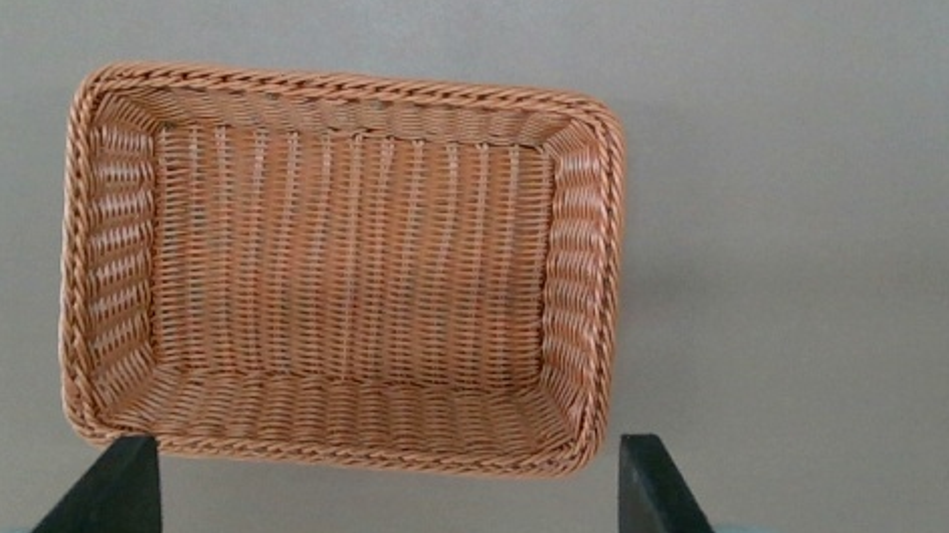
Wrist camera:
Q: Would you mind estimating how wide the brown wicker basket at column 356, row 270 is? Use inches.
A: about 9.5 inches
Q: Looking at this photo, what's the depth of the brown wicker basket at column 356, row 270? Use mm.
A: about 541 millimetres
